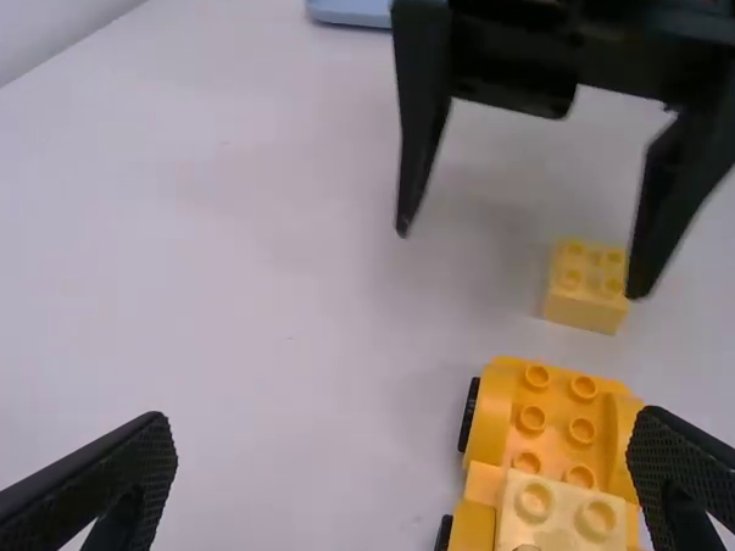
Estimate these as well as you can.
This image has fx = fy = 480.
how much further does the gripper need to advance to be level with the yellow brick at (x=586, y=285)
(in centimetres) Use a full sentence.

Counting only the direction the gripper points, the yellow brick at (x=586, y=285) is ahead of the jaw tips by 10.7 centimetres.

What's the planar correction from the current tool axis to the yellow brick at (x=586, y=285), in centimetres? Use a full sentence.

Aligning the claw with the yellow brick at (x=586, y=285) in the gripper's own frame takes 7.9 centimetres right and 2.5 centimetres down.

